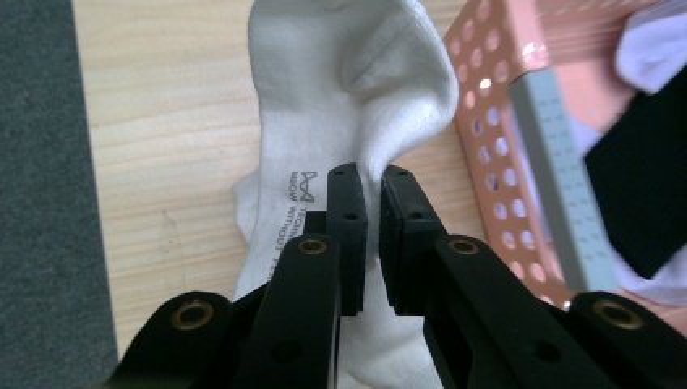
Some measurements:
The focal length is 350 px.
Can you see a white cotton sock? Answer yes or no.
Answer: yes
